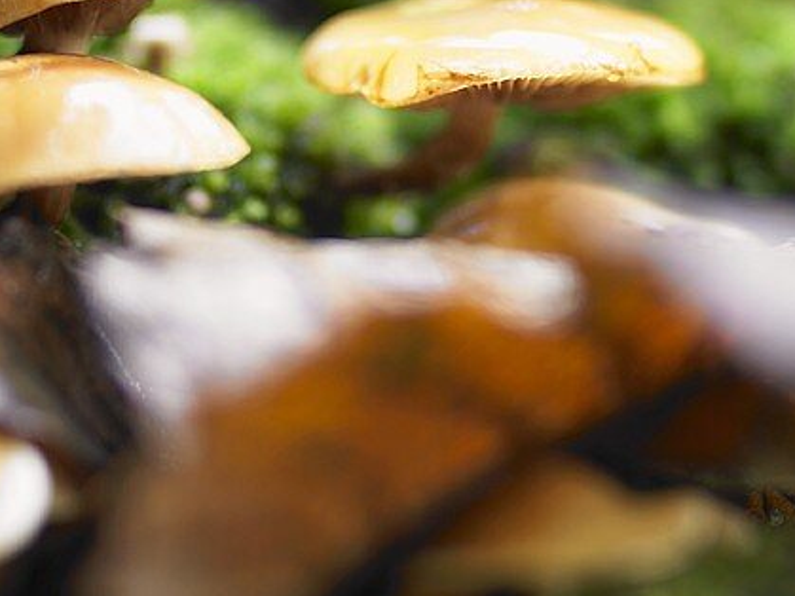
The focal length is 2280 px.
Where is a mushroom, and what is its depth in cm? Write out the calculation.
Position in the image: (490, 65)
Edges: (314, 80), (699, 48)
Span in the image = sqrt((699 - 314)^2 + (80 - 48)^2) = 386 px
Actual span ≈ 3.5 cm
Depth = focal length * actual span / span in the image = 2280 * 3.5 / 386 = 20.7 cm
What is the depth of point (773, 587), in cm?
15.8
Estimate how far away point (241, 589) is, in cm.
14.7
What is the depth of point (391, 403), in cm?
15.0
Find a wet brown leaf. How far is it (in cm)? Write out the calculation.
Position in the image: (336, 412)
Edges: (107, 521), (628, 287)
Span in the image = sqrt((628 - 107)^2 + (521 - 287)^2) = 571 px
Actual span ≈ 3.8 cm
Depth = focal length * actual span / span in the image = 2280 * 3.8 / 571 = 15.2 cm
